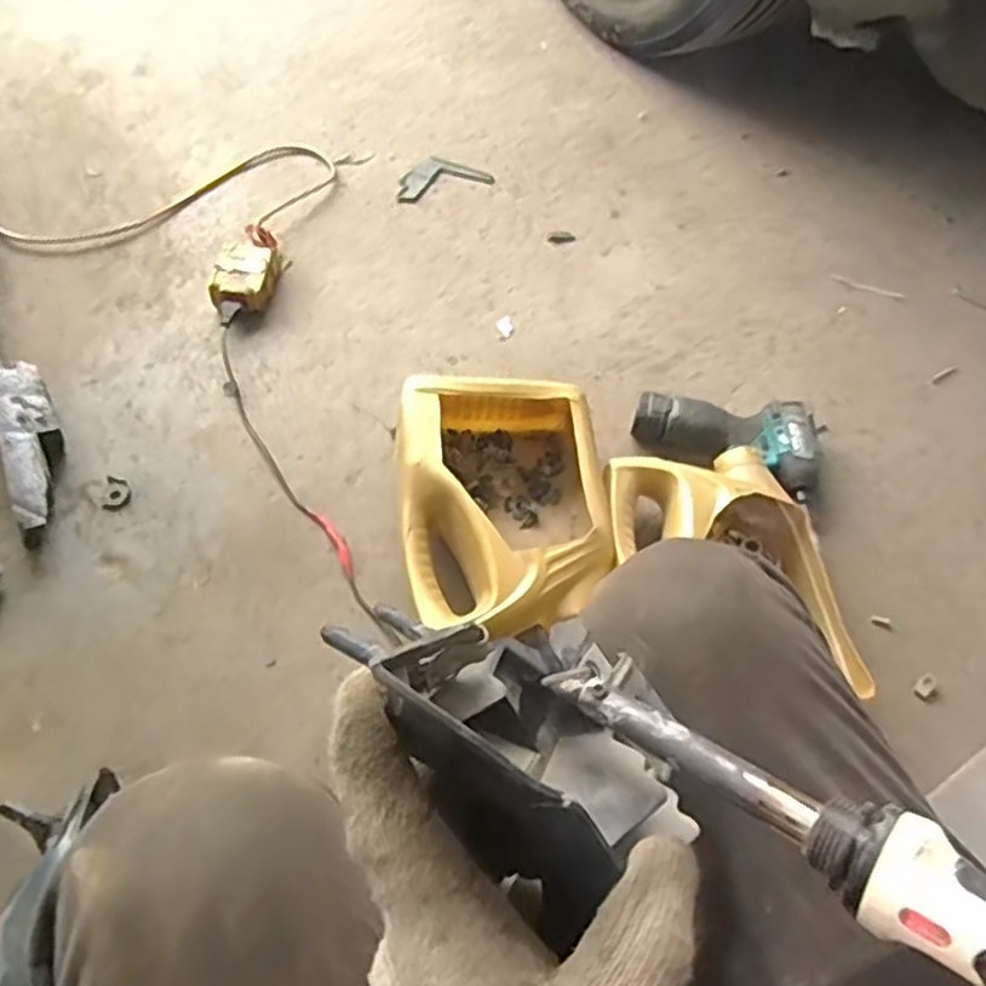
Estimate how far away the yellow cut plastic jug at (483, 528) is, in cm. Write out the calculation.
Endpoints: (495, 377), (495, 638)
Actual span ~ 26.9 cm
Apparent span = 638 - 377 = 261 px
Focal length ~ 770 px
Distance from the camera = focal length * actual span / apparent span = 770 * 26.9 / 261 = 79.4 cm
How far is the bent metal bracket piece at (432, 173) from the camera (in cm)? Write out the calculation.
Endpoints: (396, 198), (493, 176)
Actual span ~ 14.8 cm
Apparent span = sqrt((493 - 396)**2 + (198 - 176)**2) = 99 px
Distance from the camera = focal length * actual span / apparent span = 770 * 14.8 / 99 = 115.1 cm
